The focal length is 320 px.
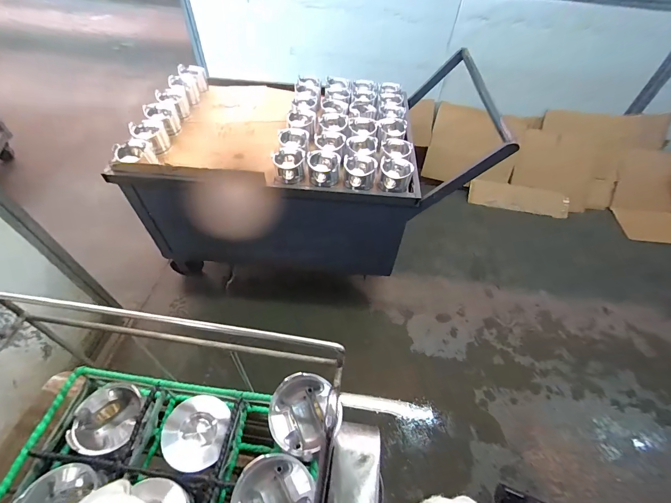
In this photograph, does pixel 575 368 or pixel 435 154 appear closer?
pixel 575 368

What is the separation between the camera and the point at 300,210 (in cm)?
134.5

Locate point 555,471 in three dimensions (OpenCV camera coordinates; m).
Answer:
(0.825, 0.823, 1.192)

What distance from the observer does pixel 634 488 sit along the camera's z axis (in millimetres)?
1159

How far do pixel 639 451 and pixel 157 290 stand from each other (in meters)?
2.179

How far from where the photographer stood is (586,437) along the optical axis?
49.48 inches

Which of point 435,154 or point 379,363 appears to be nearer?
point 379,363

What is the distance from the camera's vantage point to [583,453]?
47.73 inches

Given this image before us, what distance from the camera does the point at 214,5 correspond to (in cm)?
179.5

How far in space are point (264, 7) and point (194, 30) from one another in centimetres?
45.2

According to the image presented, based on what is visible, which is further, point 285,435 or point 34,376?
point 34,376

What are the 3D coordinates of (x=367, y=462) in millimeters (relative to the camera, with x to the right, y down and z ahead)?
(58, 384, 578)

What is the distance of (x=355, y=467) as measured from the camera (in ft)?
1.882

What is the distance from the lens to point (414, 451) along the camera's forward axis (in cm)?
120.8

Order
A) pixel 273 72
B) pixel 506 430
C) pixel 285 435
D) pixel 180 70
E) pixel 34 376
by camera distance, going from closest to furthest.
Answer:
pixel 285 435 < pixel 34 376 < pixel 506 430 < pixel 180 70 < pixel 273 72

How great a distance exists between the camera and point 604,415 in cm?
134.2

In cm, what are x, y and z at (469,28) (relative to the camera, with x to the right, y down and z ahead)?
(71.8, -119.2, 170.1)

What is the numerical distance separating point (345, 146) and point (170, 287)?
1.091m

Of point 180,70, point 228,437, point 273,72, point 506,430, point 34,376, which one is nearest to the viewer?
point 228,437

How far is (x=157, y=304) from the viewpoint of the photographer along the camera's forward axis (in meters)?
1.536

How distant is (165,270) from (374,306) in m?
1.030

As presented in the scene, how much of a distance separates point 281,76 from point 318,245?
131.6cm

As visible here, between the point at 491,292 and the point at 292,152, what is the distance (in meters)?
1.191
